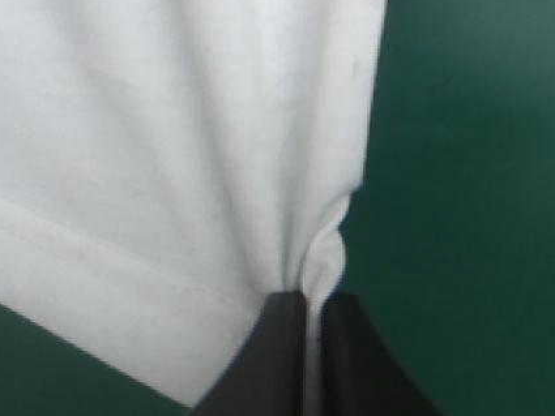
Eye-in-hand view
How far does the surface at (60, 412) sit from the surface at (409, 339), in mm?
103mm
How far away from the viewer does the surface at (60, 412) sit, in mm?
196mm
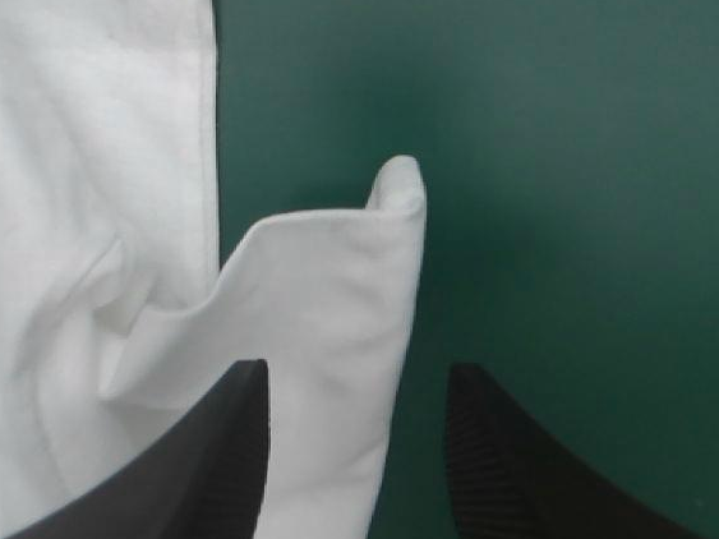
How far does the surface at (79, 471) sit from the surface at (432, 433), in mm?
103mm
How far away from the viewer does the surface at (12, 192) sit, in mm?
168mm
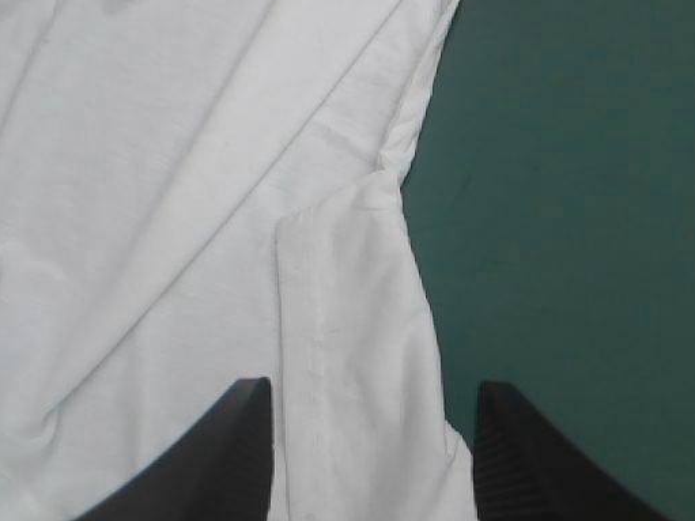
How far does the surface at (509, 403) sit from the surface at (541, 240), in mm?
259mm
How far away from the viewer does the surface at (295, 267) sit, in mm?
356mm
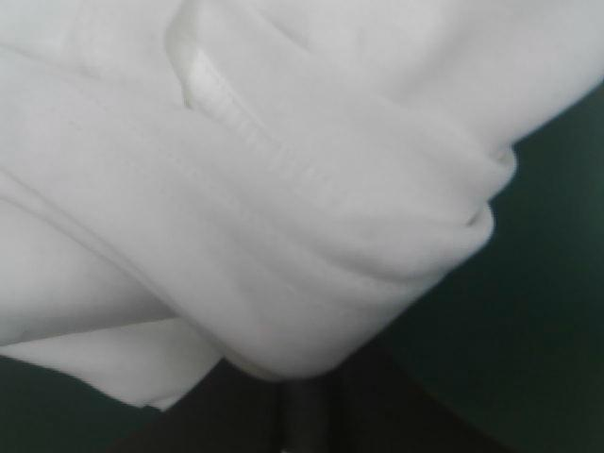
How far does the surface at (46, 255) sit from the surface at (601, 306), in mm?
118mm
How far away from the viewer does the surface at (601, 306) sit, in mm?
98mm
